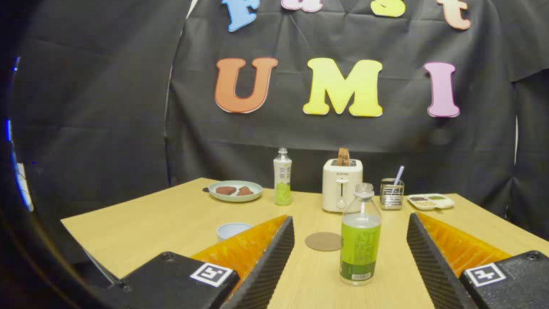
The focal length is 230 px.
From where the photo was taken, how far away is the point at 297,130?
3.263ft

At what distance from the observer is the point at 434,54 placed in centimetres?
79.0

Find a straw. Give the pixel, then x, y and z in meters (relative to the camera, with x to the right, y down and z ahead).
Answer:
(399, 174), at (0.426, 0.091, 0.718)

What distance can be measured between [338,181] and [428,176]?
0.498m

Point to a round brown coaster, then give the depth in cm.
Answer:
(323, 241), 50.4 cm

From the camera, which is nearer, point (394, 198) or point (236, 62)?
point (394, 198)

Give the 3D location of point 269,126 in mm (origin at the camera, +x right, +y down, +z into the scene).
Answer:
(-23, -140, 1026)

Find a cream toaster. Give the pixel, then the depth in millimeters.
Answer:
(342, 184), 677 millimeters

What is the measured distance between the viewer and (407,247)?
0.418 m

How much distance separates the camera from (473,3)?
638 mm

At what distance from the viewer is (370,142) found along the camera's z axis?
2.981 feet

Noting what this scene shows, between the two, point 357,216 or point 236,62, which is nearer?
point 357,216

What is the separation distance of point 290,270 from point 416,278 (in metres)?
0.229

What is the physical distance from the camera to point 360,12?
0.883 meters

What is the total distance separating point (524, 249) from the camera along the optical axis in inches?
8.83

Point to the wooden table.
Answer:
(140, 225)

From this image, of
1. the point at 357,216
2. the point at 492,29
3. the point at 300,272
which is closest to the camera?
the point at 357,216

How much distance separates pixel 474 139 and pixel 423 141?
0.271 m

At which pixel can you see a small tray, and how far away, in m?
(432, 202), 0.644 m

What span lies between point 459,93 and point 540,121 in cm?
44.3

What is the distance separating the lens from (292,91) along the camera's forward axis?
39.27 inches

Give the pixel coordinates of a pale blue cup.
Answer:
(231,230)

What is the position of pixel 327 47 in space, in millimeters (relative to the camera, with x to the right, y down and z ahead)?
(220, -567, 948)
